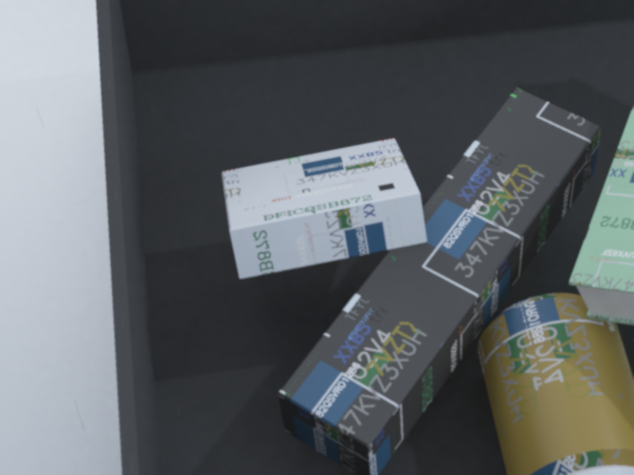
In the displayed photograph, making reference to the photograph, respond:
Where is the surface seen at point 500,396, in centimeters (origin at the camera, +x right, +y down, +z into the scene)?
(7.8, 6.8, 60.9)

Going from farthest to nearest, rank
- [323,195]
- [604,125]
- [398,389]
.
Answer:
[604,125] > [323,195] > [398,389]

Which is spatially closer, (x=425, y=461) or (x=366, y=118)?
(x=425, y=461)

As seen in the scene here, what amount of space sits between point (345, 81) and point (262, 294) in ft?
0.484

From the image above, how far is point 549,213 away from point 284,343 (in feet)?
0.456

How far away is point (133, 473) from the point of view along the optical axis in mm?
506

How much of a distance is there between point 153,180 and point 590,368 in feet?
0.854

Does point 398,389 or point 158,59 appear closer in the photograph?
point 398,389

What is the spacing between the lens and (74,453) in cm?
64.7

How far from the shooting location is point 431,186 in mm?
734

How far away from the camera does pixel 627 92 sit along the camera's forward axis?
0.771 meters

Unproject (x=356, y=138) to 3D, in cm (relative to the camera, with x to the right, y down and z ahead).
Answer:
(2.1, -5.2, 75.4)

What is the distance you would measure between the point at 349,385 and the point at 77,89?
27.9cm

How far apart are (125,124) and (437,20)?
20.6cm

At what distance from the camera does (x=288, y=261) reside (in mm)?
626

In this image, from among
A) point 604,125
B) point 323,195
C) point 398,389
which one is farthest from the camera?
point 604,125

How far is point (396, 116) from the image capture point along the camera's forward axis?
76.3cm

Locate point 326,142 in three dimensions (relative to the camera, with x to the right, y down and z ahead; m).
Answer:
(0.005, -0.051, 0.753)

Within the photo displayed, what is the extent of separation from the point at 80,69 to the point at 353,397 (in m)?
0.296

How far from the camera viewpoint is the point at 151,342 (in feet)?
2.227

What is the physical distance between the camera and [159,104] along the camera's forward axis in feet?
2.531

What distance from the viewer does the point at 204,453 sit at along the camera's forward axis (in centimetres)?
64.3
